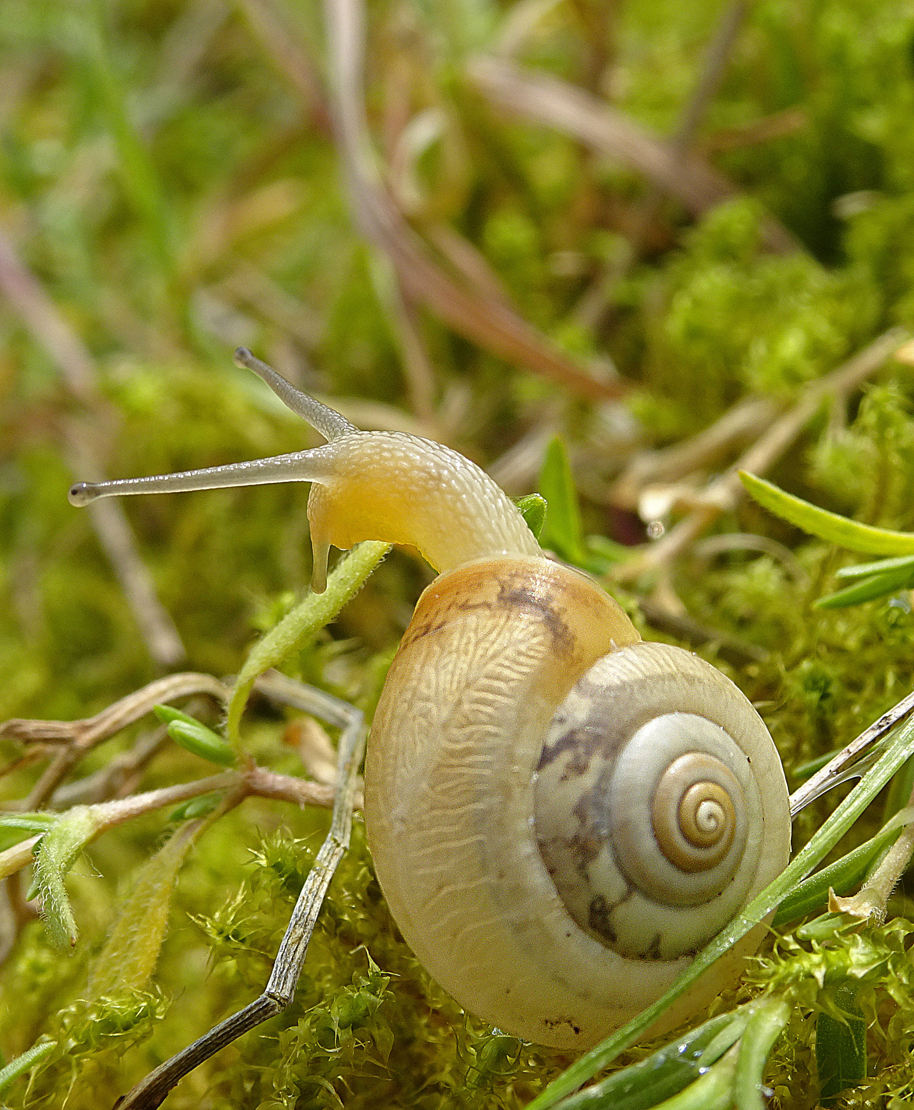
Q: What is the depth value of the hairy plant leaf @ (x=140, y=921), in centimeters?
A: 3.4 cm
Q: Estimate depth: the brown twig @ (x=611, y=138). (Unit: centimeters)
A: 5.7 cm
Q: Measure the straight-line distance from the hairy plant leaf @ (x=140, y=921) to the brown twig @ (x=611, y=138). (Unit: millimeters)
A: 35 mm
